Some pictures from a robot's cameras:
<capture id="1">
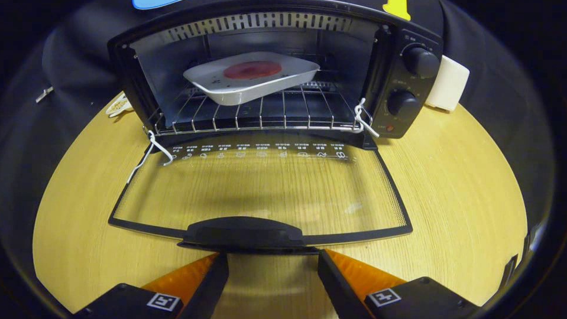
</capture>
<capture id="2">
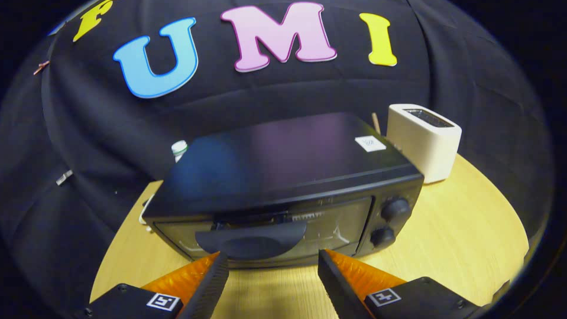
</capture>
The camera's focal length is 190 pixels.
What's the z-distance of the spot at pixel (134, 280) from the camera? 220mm
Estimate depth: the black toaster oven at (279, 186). 180mm
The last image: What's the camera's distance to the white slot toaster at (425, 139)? 362mm
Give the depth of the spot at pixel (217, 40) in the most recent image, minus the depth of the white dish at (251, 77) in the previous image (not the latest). 335mm
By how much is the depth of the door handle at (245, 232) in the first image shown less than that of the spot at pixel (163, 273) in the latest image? 101mm
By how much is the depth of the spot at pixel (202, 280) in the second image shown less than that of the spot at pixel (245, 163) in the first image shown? 123mm
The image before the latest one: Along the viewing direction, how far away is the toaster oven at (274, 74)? 217mm
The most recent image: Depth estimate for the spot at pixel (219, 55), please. 581mm
